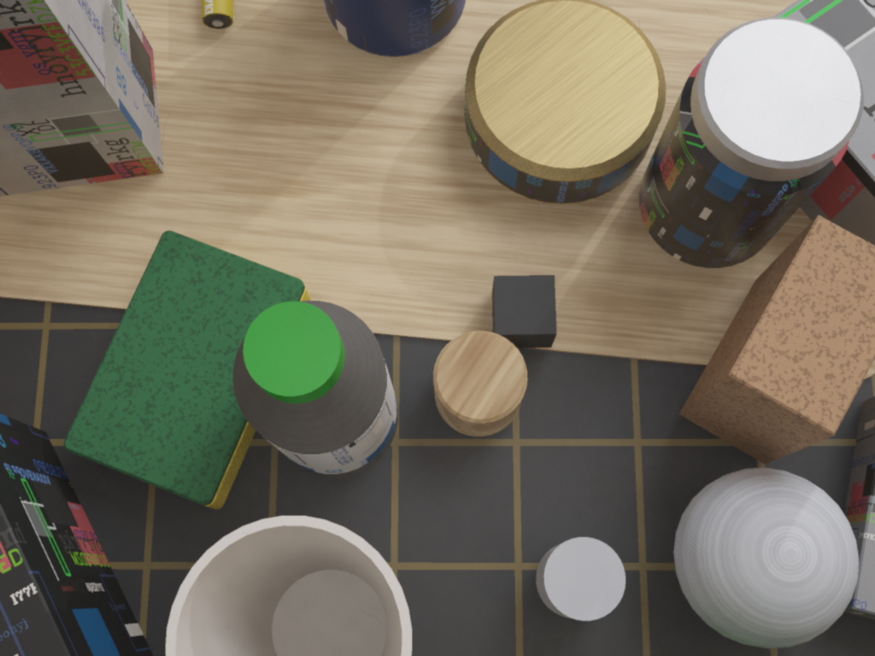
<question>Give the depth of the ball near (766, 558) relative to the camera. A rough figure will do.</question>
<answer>Roughly 37cm</answer>
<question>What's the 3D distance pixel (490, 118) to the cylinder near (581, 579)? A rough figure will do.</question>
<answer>Roughly 19cm</answer>
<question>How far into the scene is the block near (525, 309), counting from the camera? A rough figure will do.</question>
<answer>Roughly 44cm</answer>
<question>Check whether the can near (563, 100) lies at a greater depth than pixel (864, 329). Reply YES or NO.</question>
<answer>YES</answer>
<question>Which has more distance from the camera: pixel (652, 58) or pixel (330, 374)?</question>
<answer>Pixel (652, 58)</answer>
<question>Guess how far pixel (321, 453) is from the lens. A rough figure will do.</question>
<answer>Roughly 37cm</answer>
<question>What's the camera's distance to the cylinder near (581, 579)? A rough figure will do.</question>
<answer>Roughly 40cm</answer>
